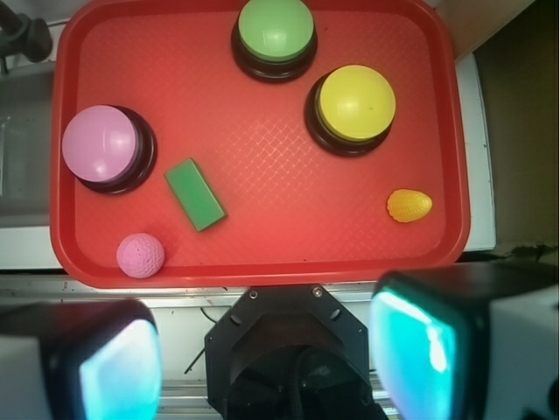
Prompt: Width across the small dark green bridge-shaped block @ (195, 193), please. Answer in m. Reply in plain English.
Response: The true width of the small dark green bridge-shaped block @ (195, 193) is 0.029 m.

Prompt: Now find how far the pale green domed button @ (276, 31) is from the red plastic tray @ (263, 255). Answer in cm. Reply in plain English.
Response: The direct distance between the red plastic tray @ (263, 255) and the pale green domed button @ (276, 31) works out to 20.3 cm.

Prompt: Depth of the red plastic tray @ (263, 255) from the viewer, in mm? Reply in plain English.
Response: From the lens, the red plastic tray @ (263, 255) is about 276 mm away.

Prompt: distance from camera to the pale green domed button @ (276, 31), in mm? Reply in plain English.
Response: The range from the camera to the pale green domed button @ (276, 31) is 249 mm.

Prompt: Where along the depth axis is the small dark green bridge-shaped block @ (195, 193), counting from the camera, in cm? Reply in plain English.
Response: The small dark green bridge-shaped block @ (195, 193) lies at roughly 24.7 cm from the camera.

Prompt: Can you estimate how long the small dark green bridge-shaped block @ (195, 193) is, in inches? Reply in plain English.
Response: The physical length of the small dark green bridge-shaped block @ (195, 193) comes to roughly 2.3 in.

